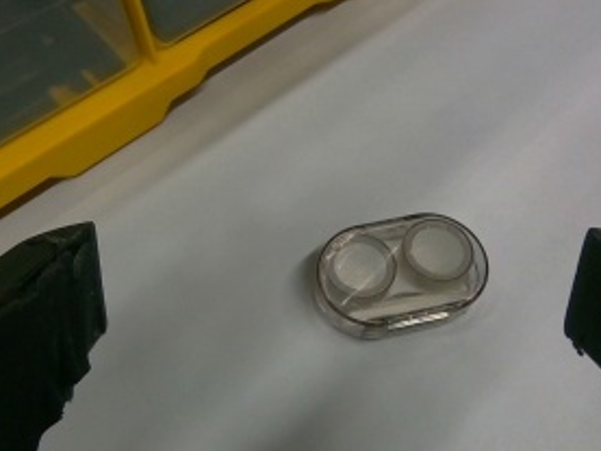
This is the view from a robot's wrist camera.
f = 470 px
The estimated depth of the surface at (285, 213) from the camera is 8 inches.
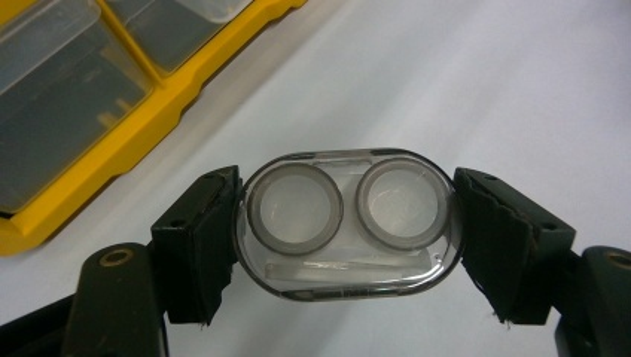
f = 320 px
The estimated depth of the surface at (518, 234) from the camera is 3 inches.
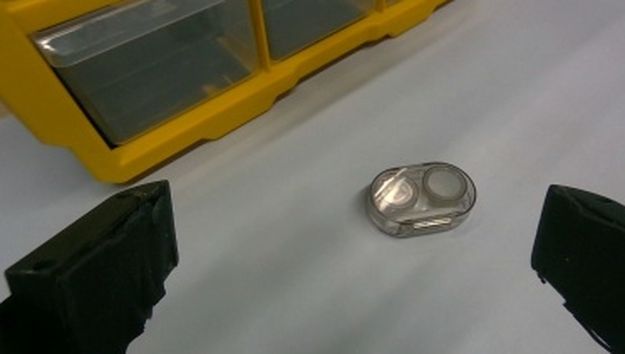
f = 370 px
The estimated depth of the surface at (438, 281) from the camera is 8 inches.
